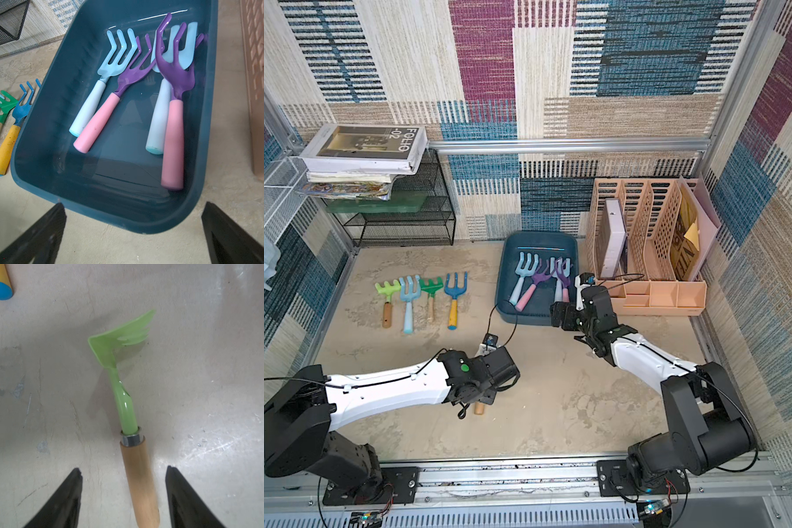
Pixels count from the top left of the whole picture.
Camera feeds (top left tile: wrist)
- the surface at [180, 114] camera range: 0.189 m
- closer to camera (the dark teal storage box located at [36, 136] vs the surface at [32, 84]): the dark teal storage box located at [36, 136]
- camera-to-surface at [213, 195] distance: 0.171 m
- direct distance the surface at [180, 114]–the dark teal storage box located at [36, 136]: 0.216 m
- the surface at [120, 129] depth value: 0.244 m
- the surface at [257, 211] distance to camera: 0.151 m
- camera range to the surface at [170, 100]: 0.206 m
